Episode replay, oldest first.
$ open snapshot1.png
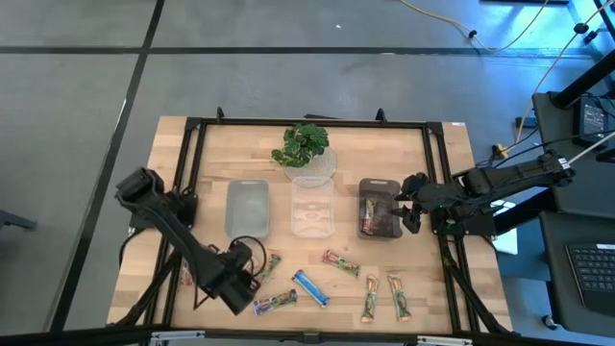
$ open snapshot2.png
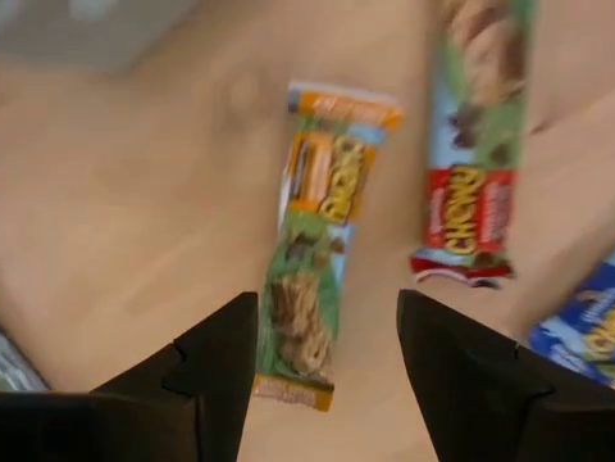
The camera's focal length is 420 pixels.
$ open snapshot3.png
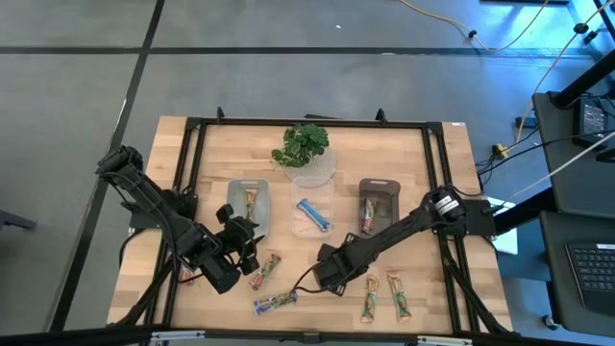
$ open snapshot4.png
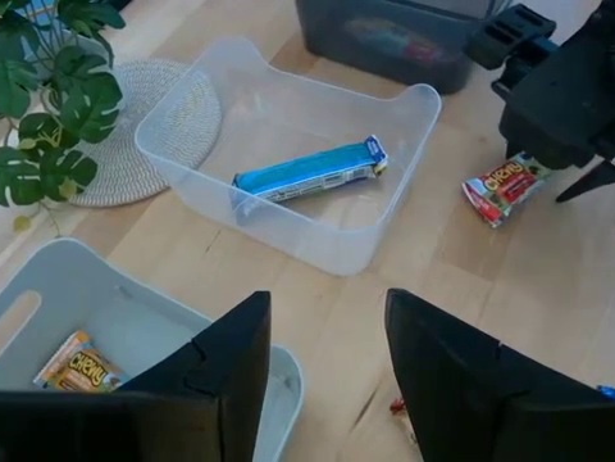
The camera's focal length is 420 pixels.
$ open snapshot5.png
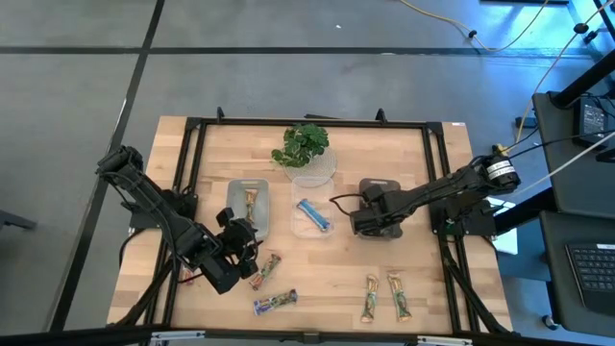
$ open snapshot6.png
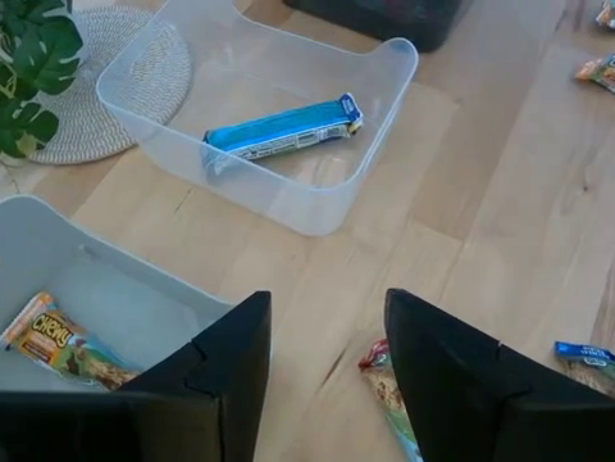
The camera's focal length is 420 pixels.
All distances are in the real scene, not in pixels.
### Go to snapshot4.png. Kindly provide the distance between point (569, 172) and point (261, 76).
27.9 cm

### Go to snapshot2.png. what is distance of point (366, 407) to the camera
20.3 cm

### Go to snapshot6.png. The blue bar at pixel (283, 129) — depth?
33.2 cm

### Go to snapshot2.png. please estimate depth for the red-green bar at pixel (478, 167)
16.0 cm

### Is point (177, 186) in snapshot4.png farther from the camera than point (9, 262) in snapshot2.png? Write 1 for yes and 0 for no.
1

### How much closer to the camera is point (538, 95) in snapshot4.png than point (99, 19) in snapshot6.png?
17.2 cm

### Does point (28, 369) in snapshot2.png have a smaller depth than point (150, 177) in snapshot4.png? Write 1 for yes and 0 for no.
1

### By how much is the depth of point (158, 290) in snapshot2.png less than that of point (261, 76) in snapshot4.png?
19.7 cm

